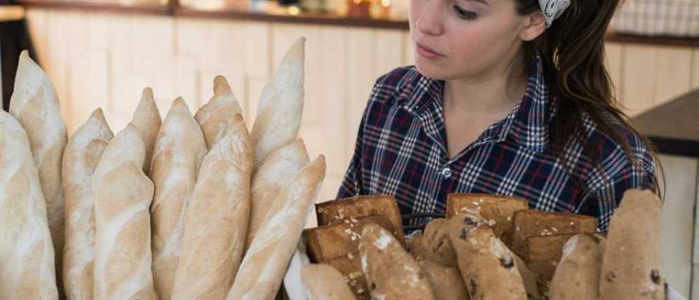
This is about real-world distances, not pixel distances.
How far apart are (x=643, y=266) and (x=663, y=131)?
4.95 feet

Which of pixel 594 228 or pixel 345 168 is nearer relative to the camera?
pixel 594 228

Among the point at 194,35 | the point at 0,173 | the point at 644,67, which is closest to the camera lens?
the point at 0,173

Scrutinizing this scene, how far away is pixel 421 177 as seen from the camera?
148cm

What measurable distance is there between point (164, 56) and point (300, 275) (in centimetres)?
349

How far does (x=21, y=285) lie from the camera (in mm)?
788

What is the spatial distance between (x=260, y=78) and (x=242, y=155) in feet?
10.1

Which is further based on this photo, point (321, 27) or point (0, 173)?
point (321, 27)

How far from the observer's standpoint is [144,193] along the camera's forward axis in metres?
0.82

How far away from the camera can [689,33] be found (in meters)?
3.17

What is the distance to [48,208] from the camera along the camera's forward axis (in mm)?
883

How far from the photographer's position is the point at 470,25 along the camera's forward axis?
1.26 metres

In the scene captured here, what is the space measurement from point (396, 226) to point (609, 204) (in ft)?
1.82

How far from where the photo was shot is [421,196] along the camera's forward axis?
1.47 m

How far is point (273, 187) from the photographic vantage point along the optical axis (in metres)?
0.85

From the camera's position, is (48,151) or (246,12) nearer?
(48,151)

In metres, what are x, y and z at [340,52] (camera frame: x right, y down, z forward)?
(-0.04, -0.42, 3.70)

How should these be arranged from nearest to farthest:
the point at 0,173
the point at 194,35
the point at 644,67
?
the point at 0,173, the point at 644,67, the point at 194,35

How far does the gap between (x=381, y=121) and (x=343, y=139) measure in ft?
7.09

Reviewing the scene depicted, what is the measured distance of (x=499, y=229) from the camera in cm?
88

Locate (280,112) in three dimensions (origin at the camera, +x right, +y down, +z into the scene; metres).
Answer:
(-0.07, -0.04, 0.91)

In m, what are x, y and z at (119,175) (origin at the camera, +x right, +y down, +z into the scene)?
(-0.22, 0.02, 0.81)

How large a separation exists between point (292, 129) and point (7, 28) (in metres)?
3.66
